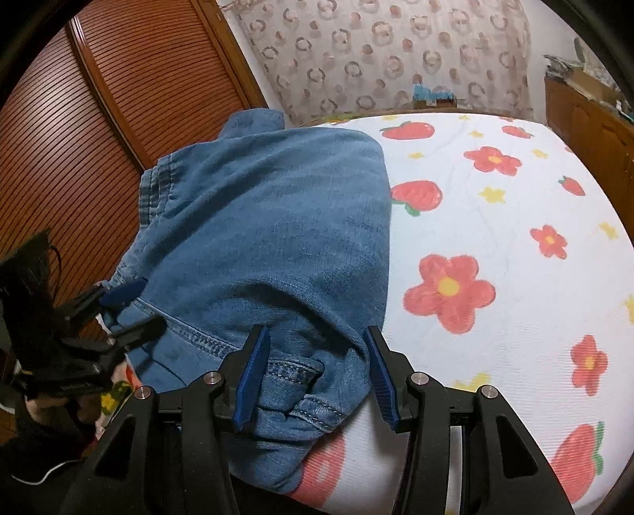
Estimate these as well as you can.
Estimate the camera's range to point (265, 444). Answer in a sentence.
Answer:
Point (265, 444) sits 8.9 cm from the camera.
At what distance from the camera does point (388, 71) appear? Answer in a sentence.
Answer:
In this image, the depth of point (388, 71) is roughly 137.3 cm.
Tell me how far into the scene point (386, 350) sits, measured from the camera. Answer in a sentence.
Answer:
Relative to the camera, point (386, 350) sits at a depth of 9.5 cm.
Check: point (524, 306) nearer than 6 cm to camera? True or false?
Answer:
false
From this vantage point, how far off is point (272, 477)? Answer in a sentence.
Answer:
Point (272, 477) is at a depth of 8.3 cm.
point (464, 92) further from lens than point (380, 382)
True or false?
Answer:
true
